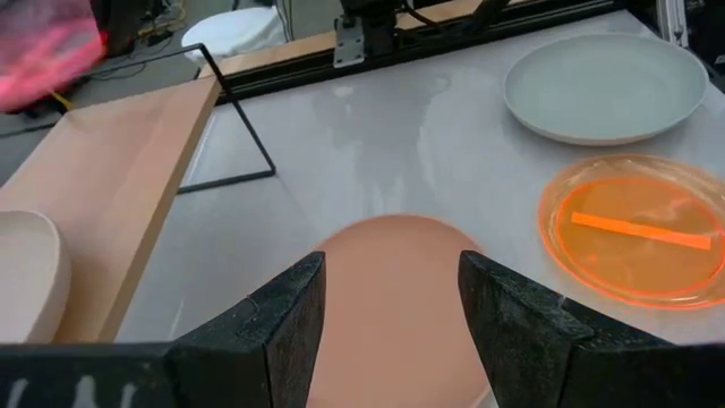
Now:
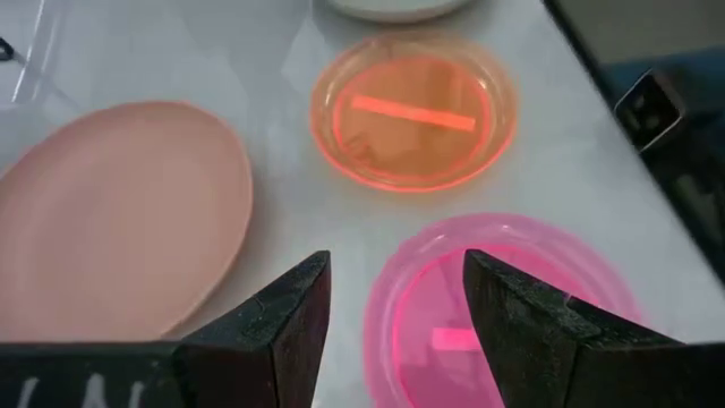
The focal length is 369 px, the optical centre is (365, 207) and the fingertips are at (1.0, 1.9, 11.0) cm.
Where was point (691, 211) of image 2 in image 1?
out of view
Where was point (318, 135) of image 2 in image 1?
[547, 240]
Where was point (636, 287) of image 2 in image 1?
out of view
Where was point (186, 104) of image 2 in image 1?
[427, 217]
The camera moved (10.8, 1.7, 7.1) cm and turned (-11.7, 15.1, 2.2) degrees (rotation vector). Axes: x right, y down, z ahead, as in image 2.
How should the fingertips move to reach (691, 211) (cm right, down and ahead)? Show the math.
In image 1: out of view, so can't triangulate
Depth by eye ~ 23.6 cm
Right of the camera ~ 21.2 cm
Down from the camera ~ 0.2 cm
From the fingertips = (right, down, depth) - fingertips = (21.2, 0.2, 23.6) - (1.0, 1.9, 11.0) = (20.2, -1.7, 12.6) cm
Would closing now pinch that exact spot? no
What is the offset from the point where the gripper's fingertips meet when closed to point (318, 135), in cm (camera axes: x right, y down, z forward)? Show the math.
In image 1: (547, 240)
Lens distortion: small
Without the rotation = (547, 240) rotated by (11.7, -15.1, -2.2) degrees = (438, 160)
Parallax in x = 438 - 318 = 120 px
Pixels from centre = 438 - 365 = 73 px
Depth = (focal length * move right - pixels from centre * move ahead) / parallax = (369 * 10.8 - 73 * 7.1) / 120 = (3985.2 - 518.3) / 120 = 3466.9 / 120 = 28.9 cm
Right of the camera = (x - centre x) * depth / focal length = (318 - 365) * 28.9 / 369 = -3.7 cm
Down from the camera = (y - centre y) * depth / focal length = (135 - 207) * 28.9 / 369 = -5.6 cm
From the fingertips = (right, down, depth) - fingertips = (-3.7, -5.6, 28.9) - (1.0, 1.9, 11.0) = (-4.7, -7.5, 17.9) cm
Would closing now pinch that exact spot? no
